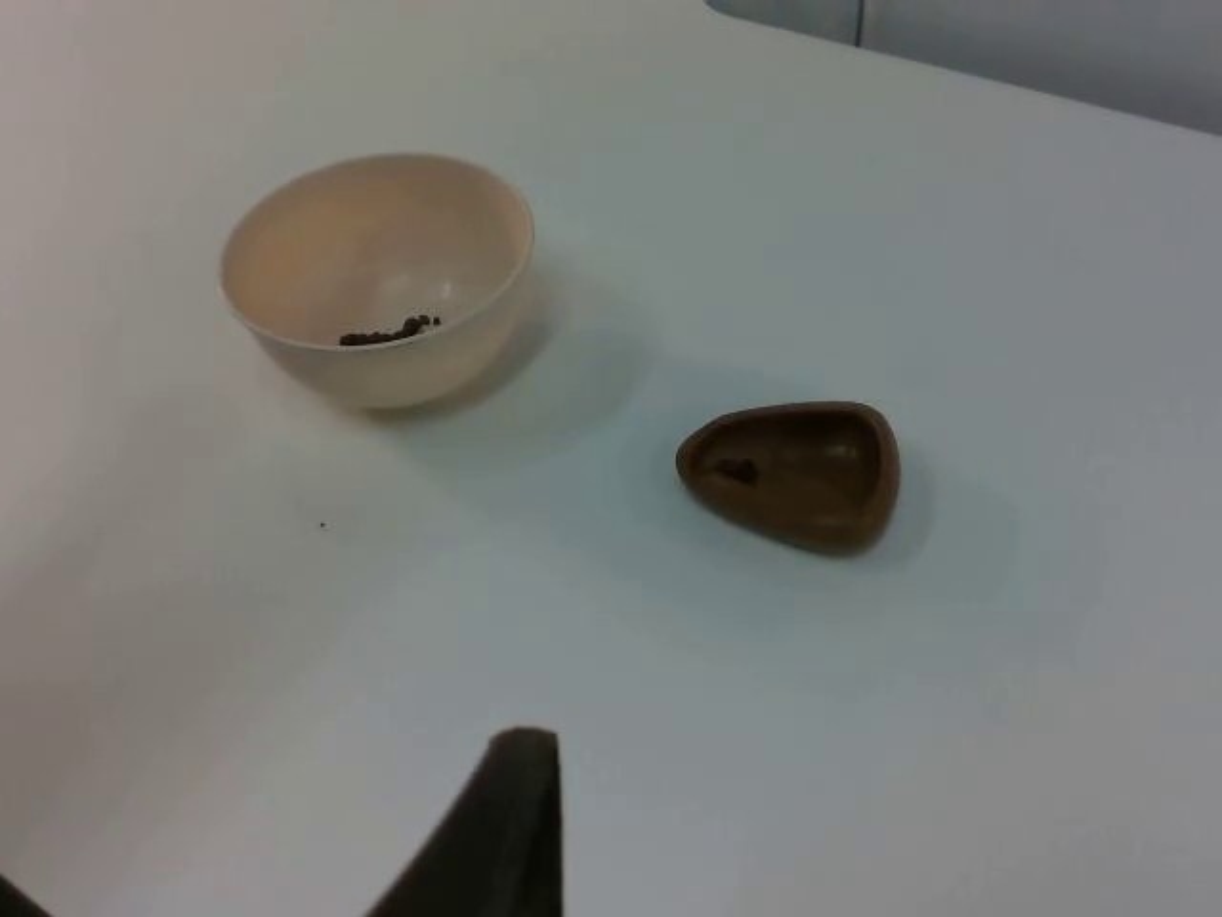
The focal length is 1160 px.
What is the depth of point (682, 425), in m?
0.549
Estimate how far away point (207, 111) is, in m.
0.763
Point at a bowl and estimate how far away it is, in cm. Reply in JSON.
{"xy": [371, 243], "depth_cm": 60.4}
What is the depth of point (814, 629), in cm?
46.7
